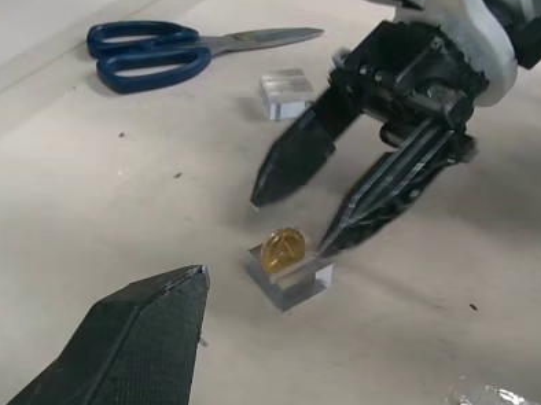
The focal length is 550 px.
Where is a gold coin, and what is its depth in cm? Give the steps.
Pixel: (283, 250)
Edges: (262, 259), (303, 238)
Size in the image = sqrt((303 - 262)**2 + (259 - 238)**2) = 46 px
Actual size ~ 2.2 cm
Depth = focal length * actual size / size in the image = 550 * 2.2 / 46 = 26.3 cm
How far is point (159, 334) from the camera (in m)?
0.078
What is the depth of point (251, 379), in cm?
22.7
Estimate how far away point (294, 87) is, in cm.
35.0
